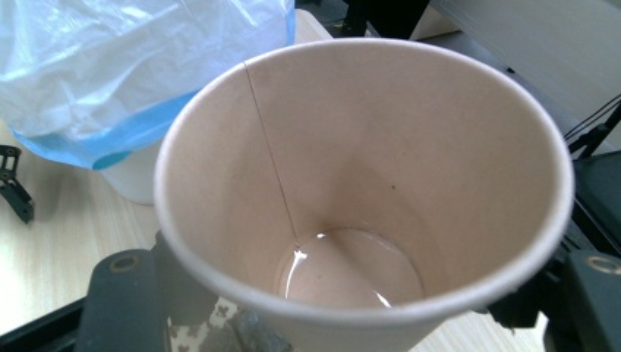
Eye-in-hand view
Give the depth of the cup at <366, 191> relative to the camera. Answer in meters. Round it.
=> roughly 0.16 meters
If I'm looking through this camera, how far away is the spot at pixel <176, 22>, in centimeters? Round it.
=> roughly 17 centimeters
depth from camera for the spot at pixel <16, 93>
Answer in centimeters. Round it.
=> roughly 16 centimeters
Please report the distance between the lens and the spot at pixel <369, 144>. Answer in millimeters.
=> roughly 132 millimeters
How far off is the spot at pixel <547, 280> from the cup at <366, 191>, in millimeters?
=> roughly 95 millimeters
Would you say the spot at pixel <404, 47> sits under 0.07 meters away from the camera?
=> no
